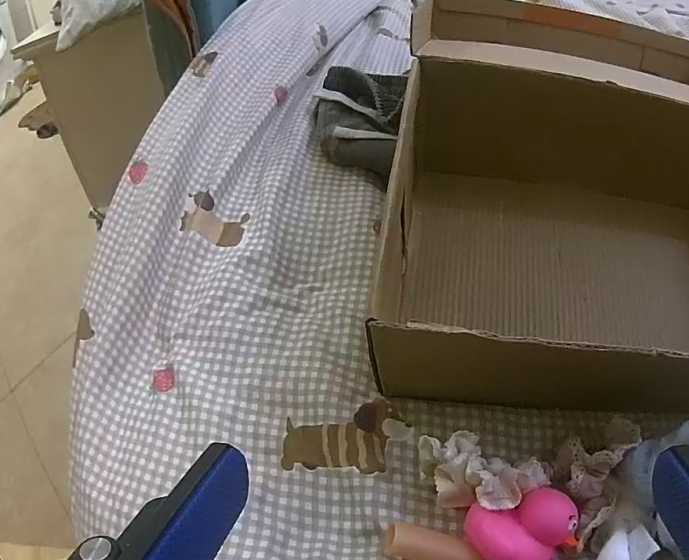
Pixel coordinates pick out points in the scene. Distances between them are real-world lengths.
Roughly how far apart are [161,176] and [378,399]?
25.7 centimetres

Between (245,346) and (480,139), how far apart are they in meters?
0.207

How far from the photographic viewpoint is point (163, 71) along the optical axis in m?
0.524

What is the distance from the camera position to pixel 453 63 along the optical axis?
26.7 cm

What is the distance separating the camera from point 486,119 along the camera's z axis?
29.8 centimetres

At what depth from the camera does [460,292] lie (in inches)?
11.79

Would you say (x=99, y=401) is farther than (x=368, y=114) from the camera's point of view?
No

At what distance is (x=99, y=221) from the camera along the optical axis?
3.221 feet

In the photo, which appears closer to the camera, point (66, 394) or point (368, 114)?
point (368, 114)

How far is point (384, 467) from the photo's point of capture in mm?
233

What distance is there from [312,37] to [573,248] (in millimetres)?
385

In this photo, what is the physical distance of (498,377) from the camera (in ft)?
0.700

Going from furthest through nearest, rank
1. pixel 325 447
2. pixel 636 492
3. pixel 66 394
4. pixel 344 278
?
pixel 66 394, pixel 344 278, pixel 325 447, pixel 636 492

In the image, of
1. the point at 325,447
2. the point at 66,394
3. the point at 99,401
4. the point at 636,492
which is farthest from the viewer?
the point at 66,394

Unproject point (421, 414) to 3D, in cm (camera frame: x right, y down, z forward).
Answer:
(4.0, 7.3, 25.3)

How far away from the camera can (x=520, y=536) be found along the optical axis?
174 mm

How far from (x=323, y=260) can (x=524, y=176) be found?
0.161 meters

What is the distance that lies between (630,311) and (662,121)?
13.2 centimetres

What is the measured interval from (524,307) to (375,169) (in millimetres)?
177

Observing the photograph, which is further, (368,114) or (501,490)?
(368,114)

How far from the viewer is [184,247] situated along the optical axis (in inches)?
14.04

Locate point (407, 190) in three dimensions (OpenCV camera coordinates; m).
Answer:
(0.036, -0.053, 0.278)

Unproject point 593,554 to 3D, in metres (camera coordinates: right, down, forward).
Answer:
(0.112, 0.132, 0.179)
